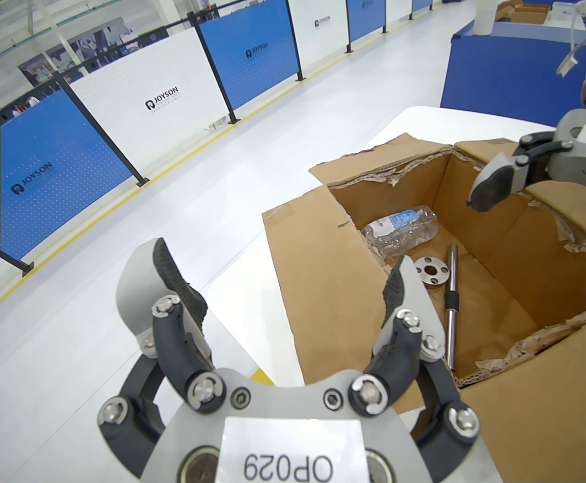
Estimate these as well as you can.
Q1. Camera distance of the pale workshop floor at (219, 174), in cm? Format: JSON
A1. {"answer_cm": 206.3}

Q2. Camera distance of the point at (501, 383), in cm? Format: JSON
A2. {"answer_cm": 15.8}

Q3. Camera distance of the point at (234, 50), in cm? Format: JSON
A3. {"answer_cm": 244.2}

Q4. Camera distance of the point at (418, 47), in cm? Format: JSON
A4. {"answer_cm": 299.8}

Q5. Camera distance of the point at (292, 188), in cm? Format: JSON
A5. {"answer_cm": 167.2}

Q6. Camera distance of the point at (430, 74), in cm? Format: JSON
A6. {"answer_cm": 234.1}

